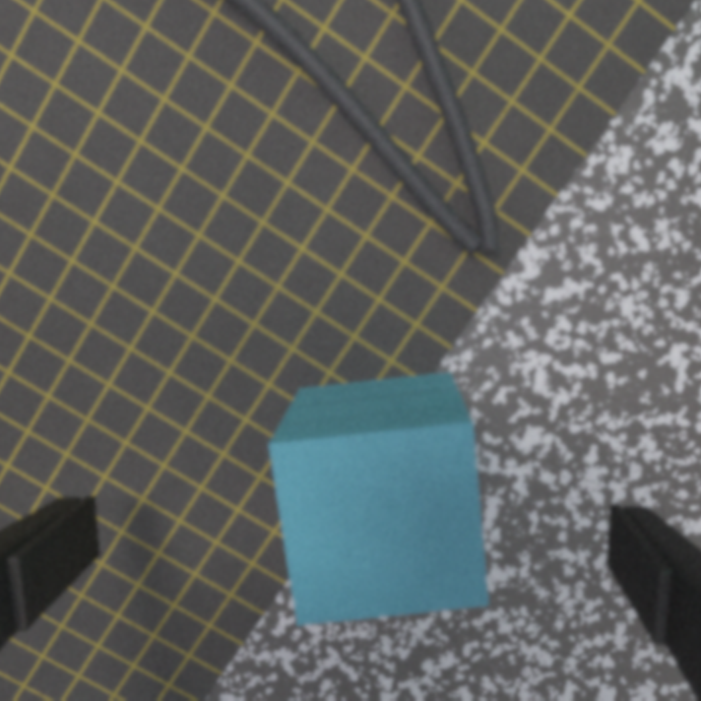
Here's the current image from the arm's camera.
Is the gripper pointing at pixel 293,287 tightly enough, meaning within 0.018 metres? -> No
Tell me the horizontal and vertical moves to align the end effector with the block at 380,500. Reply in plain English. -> The offset is 0.006 metres to the right and 0.011 metres up.
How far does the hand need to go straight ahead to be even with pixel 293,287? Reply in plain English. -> Something like 0.018 metres.
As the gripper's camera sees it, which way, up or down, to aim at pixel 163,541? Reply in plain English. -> Down, in the image.
